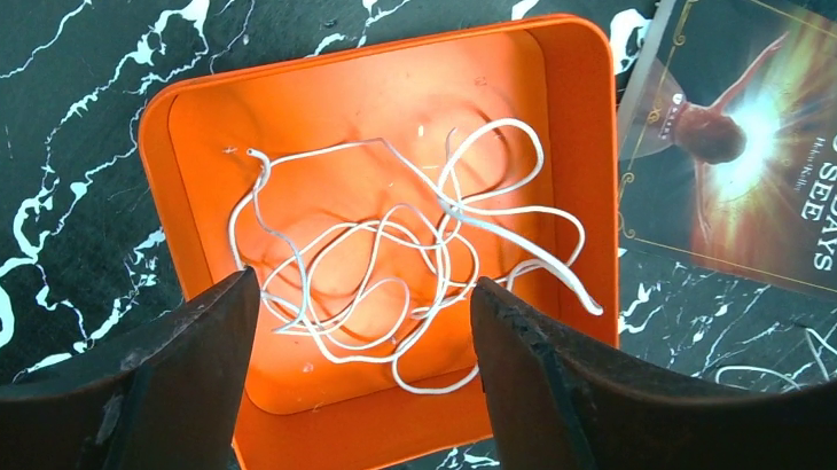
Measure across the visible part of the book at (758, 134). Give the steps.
Real span: about 14.4 cm
Endpoints: (724, 272), (791, 4)
Span in pixels = sqrt((791 - 724)^2 + (272 - 4)^2) = 276 px
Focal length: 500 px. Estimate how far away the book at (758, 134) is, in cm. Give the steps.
Depth = focal length * real span / span in pixels = 500 * 14.4 / 276 = 26.1 cm
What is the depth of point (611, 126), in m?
0.20
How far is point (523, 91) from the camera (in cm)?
24.7
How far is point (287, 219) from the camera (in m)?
0.24
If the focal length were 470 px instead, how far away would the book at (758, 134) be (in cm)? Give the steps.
Depth = focal length * real span / span in pixels = 470 * 14.4 / 276 = 24.5 cm
